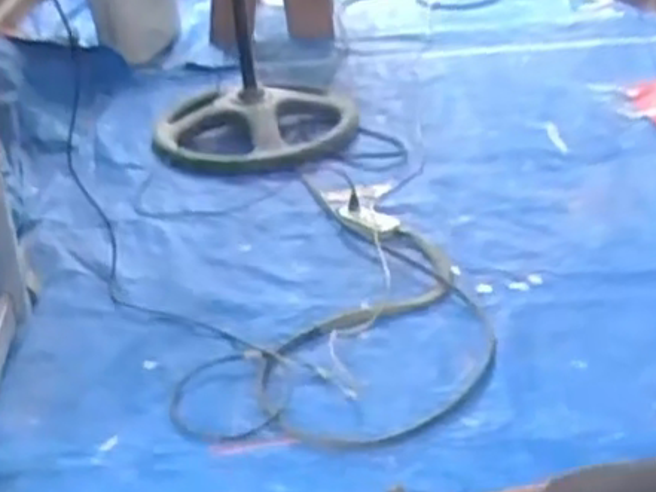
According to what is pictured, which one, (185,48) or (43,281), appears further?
(185,48)

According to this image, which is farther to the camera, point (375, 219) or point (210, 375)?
point (375, 219)

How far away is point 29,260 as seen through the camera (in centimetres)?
172.1

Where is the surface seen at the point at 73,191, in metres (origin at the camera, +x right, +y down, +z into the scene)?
(-0.531, -0.114, 1.901)

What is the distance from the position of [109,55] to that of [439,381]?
1.537 metres

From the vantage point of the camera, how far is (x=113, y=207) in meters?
1.869

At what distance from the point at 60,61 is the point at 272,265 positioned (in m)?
1.097

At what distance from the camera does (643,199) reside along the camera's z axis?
1859 millimetres

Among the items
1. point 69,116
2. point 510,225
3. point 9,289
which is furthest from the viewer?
point 69,116

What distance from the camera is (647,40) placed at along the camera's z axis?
2.638 metres

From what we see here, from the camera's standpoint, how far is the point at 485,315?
60.61 inches

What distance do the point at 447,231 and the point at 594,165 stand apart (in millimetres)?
442

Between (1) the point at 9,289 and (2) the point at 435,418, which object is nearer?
(2) the point at 435,418

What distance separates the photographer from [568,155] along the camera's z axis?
2.074 meters

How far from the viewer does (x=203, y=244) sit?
178.0cm

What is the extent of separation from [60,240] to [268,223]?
1.346 ft

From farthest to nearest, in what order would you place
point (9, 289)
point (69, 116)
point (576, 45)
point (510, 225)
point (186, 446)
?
1. point (576, 45)
2. point (69, 116)
3. point (510, 225)
4. point (9, 289)
5. point (186, 446)

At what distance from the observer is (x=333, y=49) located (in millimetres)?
2704

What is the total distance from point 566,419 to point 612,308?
0.302 metres

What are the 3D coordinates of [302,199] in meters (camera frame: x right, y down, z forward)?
(-0.053, -0.095, 1.906)

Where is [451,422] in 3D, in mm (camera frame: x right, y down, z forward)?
(169, 244, 1327)

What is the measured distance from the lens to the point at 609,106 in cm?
228.9

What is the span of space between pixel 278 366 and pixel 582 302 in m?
0.521
